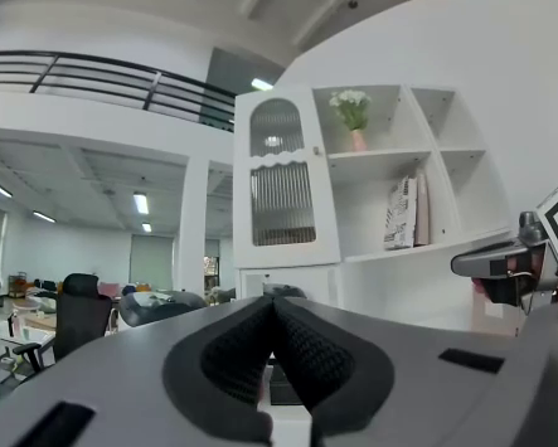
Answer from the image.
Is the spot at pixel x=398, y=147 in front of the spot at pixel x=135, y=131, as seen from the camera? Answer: yep
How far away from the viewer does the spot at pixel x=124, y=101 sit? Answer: roughly 1.54 m
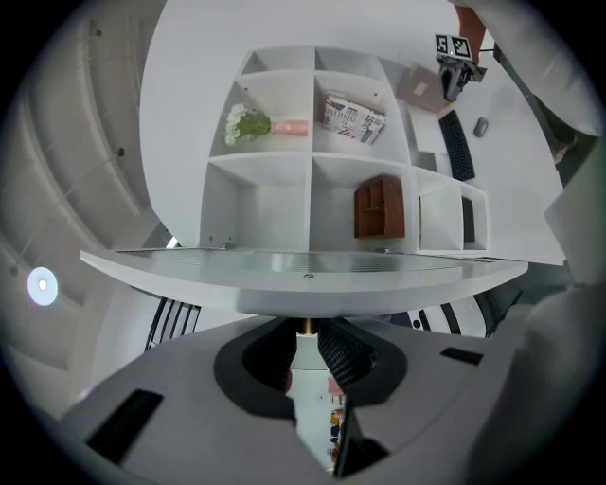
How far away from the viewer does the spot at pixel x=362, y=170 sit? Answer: roughly 0.41 m
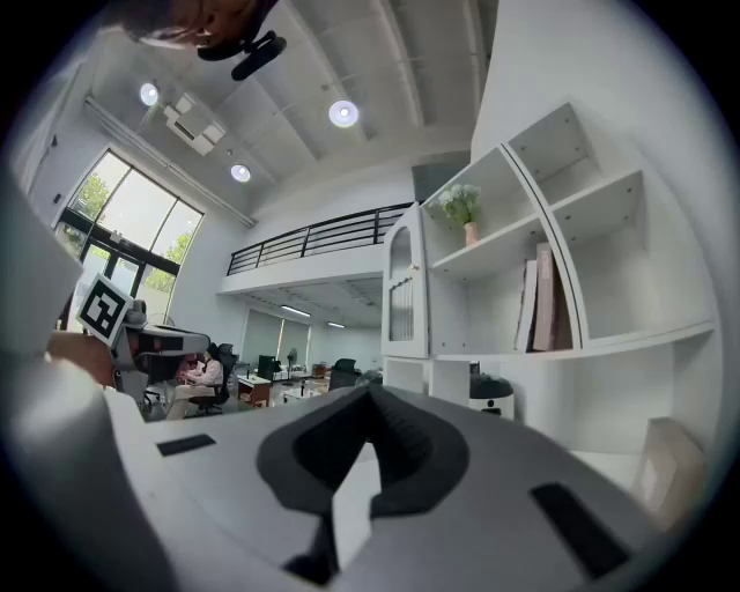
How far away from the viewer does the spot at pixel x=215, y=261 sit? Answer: roughly 3.76 m
